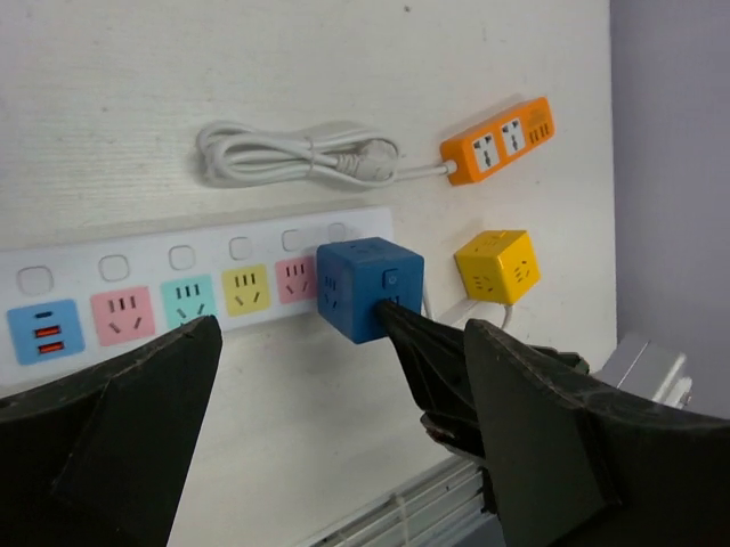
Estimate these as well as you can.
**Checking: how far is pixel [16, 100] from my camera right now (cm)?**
26.9

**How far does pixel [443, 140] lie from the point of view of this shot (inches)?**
18.4

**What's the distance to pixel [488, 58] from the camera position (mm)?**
498

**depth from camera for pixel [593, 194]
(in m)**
0.645

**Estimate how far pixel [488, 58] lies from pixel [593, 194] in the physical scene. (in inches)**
10.8

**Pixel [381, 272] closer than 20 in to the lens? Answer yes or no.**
yes

